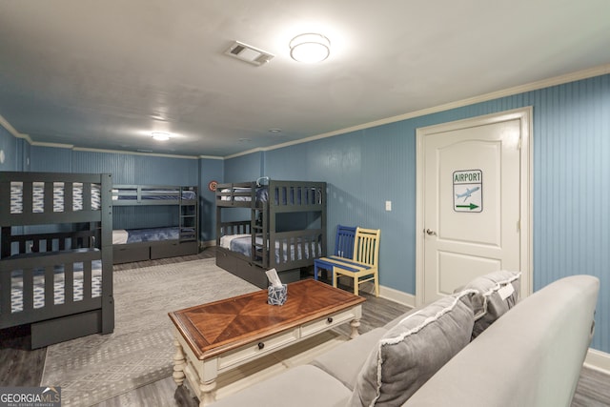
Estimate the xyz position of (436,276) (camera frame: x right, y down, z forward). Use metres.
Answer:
(1.50, 0.84, 3.29)

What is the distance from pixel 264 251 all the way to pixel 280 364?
2.11m

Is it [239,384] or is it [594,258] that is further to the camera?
[594,258]

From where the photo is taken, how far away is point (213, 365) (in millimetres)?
1573

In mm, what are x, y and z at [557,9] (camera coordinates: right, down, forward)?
(1354, -1044, 1542)

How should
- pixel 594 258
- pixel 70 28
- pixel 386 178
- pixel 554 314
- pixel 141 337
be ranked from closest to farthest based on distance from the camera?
pixel 554 314 → pixel 70 28 → pixel 594 258 → pixel 141 337 → pixel 386 178

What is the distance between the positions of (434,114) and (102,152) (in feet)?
21.7

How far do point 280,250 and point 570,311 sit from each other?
126 inches

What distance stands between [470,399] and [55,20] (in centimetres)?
257

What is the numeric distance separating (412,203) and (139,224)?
239 inches

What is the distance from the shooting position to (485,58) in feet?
6.93

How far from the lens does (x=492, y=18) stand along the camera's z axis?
5.38ft

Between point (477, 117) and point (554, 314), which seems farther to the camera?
point (477, 117)

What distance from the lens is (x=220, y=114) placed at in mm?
3623

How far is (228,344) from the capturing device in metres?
1.63

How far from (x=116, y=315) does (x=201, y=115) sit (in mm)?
2531

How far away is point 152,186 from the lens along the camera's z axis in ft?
19.0

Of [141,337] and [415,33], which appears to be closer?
[415,33]

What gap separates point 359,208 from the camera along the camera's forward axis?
163 inches

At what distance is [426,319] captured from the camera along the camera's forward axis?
0.98 m

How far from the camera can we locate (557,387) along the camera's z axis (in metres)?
1.15

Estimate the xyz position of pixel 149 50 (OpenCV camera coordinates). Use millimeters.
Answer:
(-1088, -1071, 2004)

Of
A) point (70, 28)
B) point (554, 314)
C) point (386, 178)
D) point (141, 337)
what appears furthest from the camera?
point (386, 178)
